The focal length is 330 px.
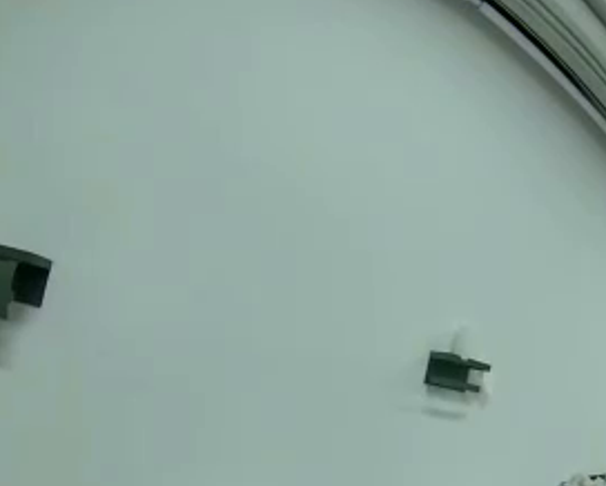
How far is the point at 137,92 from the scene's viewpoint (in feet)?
2.677

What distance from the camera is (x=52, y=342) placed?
634mm

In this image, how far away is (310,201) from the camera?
2.879 ft

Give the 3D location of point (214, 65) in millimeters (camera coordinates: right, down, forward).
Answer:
(-232, -466, 891)

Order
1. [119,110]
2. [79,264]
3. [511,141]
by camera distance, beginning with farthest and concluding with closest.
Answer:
[511,141] > [119,110] > [79,264]

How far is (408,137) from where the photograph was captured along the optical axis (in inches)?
40.38

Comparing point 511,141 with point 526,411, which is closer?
point 526,411

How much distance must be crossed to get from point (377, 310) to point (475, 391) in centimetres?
39.5

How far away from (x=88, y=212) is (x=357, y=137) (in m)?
0.695

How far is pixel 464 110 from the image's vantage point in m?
1.140

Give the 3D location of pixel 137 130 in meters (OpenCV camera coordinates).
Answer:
(-0.385, -0.275, 0.796)

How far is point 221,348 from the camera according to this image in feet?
2.392

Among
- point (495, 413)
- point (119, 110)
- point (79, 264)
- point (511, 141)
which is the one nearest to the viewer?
point (79, 264)

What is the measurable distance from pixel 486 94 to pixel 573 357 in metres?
1.143

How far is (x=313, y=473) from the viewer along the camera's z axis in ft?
2.301

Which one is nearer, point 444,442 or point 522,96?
point 444,442

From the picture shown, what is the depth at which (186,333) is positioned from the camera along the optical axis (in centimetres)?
71.8

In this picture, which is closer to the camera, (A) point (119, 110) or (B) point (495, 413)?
(A) point (119, 110)

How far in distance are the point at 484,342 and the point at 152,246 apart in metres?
0.979

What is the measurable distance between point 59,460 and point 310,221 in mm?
804

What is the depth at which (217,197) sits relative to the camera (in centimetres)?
81.2

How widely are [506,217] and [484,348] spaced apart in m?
0.486

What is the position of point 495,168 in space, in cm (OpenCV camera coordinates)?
(67.4, -30.3, 112.8)
